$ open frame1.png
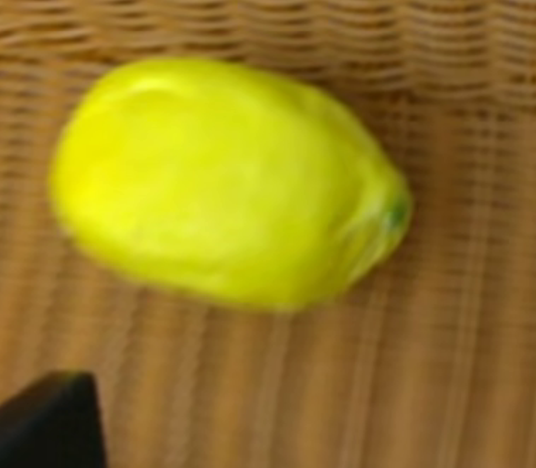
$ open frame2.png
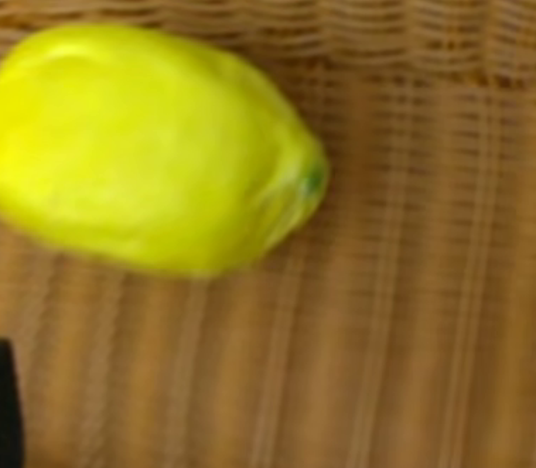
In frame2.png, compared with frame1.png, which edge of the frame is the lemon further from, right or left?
Right.
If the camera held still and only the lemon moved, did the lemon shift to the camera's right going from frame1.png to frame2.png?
No.
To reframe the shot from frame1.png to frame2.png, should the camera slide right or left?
Right.
